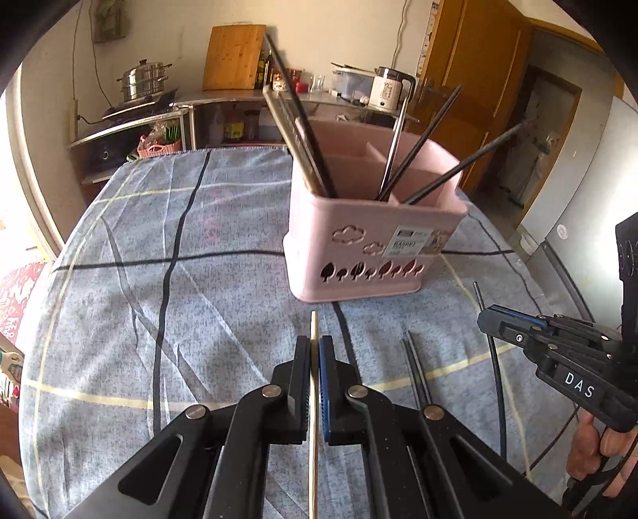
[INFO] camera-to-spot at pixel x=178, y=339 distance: 181 millimetres.
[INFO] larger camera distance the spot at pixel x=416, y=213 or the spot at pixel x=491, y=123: The spot at pixel x=491, y=123.
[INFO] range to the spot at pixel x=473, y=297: 263 millimetres.
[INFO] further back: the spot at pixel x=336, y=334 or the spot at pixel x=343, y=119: The spot at pixel x=343, y=119.
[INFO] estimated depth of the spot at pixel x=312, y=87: 1109 millimetres.
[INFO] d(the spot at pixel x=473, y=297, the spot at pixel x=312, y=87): 1436 millimetres.
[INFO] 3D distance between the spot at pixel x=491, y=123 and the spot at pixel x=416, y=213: 1771 millimetres.
